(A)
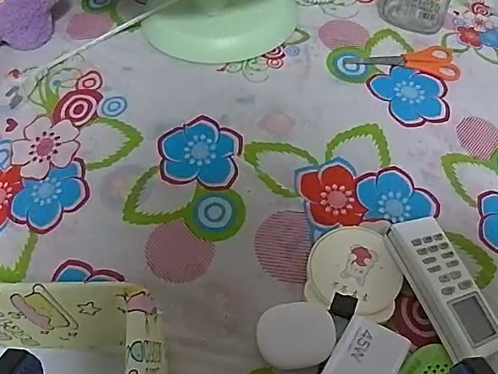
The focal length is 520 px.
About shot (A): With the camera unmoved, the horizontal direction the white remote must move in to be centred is left.
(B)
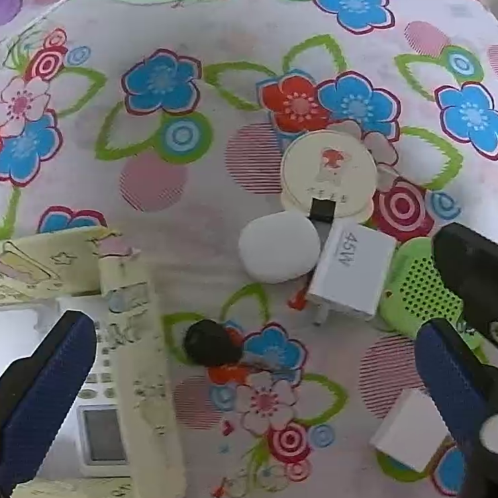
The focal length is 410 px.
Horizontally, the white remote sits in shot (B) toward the left.
